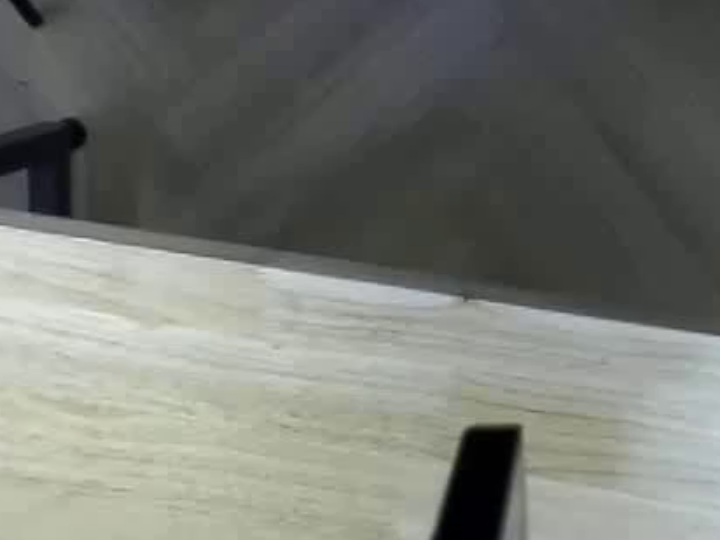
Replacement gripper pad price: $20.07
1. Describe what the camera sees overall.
The view looks down at a pale, wood-grained tabletop whose edge slants across the photo. Beyond the edge is a dim grey floor, with part of a dark frame or bar at the left. A black gripper finger pokes in from the bottom.
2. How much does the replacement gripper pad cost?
The replacement gripper pad costs $20.07.
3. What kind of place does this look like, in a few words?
Indoors, above a floor
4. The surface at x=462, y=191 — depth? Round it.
approximately 133 centimetres
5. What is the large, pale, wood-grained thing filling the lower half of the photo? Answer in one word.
Table
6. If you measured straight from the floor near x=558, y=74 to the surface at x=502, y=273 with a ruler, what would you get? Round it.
approximately 22 centimetres
